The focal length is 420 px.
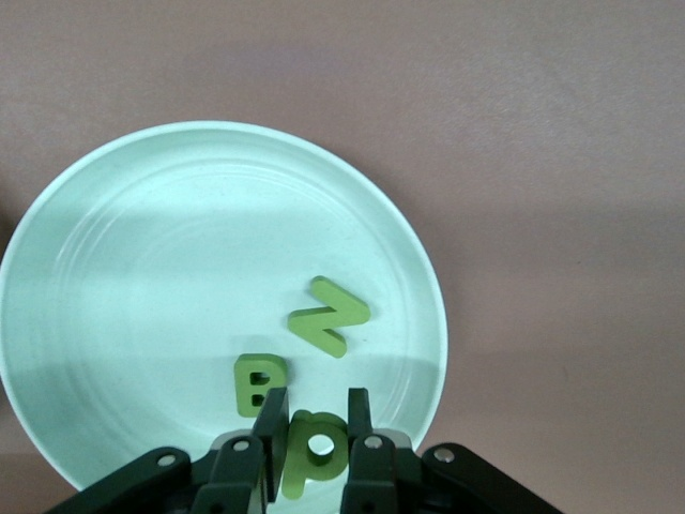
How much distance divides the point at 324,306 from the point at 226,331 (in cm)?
5.0

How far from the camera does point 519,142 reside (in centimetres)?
19.3

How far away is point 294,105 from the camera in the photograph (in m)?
0.188

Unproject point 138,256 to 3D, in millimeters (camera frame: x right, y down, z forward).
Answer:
(-97, -1, 194)

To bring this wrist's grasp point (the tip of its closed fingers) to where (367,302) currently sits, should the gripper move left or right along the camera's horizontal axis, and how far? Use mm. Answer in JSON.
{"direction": "right", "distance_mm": 22}

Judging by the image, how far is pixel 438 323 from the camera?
0.181 m

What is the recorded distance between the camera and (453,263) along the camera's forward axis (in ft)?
0.669

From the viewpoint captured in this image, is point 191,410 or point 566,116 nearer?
point 566,116

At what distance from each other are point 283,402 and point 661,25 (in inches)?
8.99

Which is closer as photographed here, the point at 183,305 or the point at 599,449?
the point at 183,305

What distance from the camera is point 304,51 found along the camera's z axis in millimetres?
184

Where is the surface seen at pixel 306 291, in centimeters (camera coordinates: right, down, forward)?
(-1.8, 1.6, 19.9)

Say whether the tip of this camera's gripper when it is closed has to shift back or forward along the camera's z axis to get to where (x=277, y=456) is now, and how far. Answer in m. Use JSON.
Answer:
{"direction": "back", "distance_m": 0.032}

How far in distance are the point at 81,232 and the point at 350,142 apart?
0.420 ft

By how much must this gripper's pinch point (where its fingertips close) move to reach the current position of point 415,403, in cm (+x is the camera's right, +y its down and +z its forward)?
(4.4, 0.8, 3.0)

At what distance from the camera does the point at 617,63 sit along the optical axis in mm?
186

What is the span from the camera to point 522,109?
0.190 metres

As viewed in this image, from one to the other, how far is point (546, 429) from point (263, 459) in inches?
6.84

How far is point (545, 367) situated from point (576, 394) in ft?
0.079

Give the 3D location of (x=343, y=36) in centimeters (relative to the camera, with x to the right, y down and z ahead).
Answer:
(-0.1, -9.9, 18.3)

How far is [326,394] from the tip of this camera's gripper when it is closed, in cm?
4.7

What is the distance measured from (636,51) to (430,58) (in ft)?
0.306

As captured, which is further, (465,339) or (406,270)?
(465,339)

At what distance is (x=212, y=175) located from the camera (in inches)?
7.32

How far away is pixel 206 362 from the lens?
0.678ft
